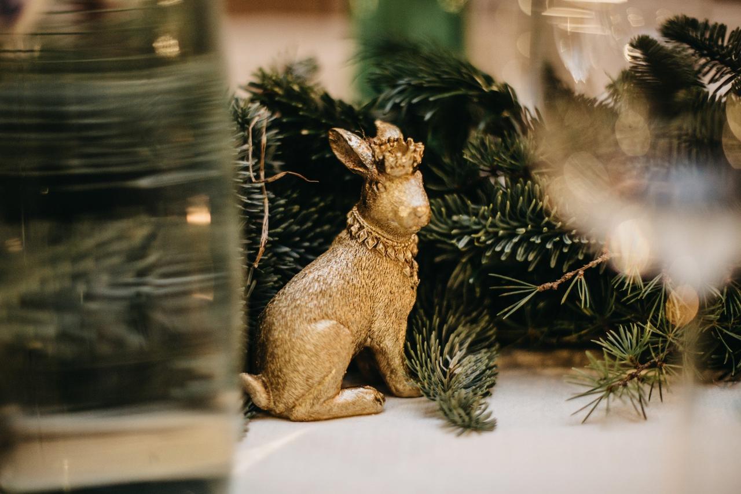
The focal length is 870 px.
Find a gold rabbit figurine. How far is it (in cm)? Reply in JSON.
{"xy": [348, 292], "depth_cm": 37.5}
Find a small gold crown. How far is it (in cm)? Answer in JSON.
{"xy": [397, 155], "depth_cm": 37.0}
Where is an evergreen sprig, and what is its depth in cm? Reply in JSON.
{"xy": [455, 359], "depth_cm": 38.8}
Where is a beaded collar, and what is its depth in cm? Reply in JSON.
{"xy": [384, 244], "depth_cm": 38.3}
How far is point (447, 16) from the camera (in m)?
0.56
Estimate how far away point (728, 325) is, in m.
0.39
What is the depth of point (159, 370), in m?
0.29
